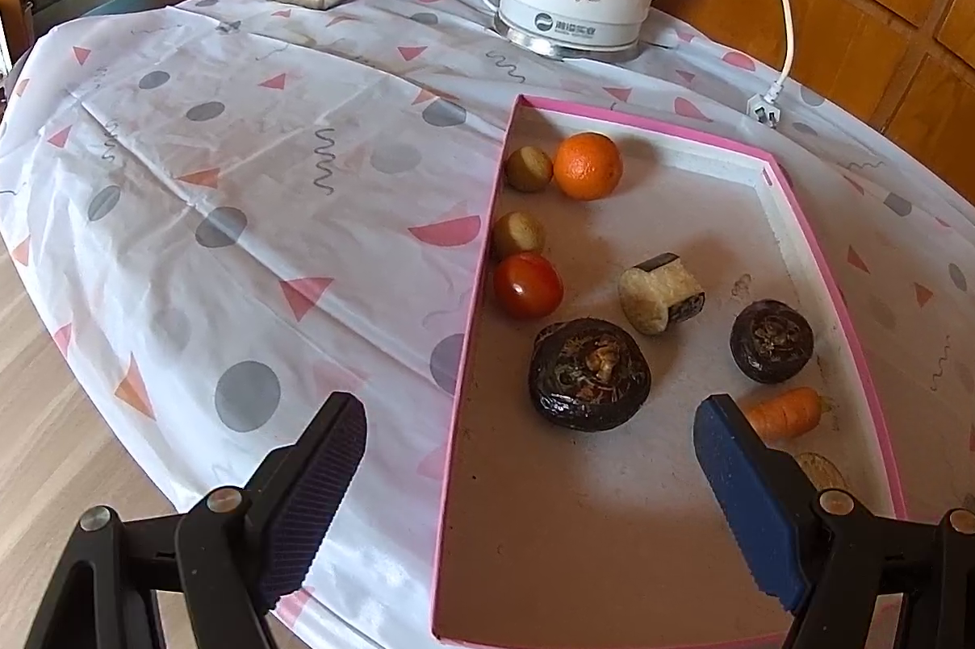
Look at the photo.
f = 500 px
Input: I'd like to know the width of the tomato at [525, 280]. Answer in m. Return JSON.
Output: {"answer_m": 0.03}
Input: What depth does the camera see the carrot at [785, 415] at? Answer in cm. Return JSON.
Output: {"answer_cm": 18}
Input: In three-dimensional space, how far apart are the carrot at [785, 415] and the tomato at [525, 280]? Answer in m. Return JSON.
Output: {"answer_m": 0.13}
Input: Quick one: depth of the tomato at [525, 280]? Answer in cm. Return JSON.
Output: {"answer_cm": 20}
